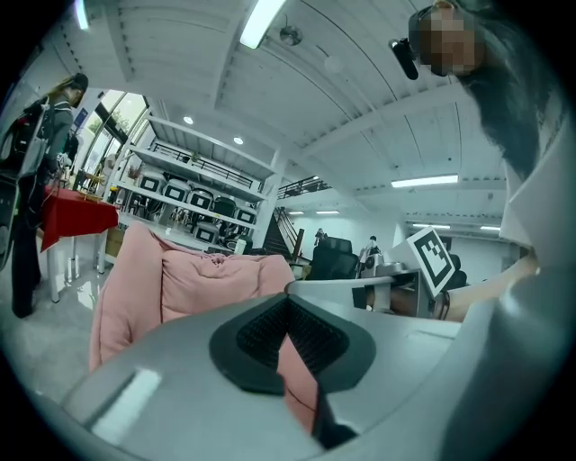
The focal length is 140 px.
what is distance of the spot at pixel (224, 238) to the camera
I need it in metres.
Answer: 1.928 metres
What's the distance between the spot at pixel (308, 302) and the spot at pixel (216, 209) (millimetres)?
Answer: 1894 millimetres
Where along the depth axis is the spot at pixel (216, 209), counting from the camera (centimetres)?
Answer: 168.4 centimetres
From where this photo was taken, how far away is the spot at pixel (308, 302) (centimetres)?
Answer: 9.3 centimetres
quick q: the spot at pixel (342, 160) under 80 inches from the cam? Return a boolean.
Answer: False
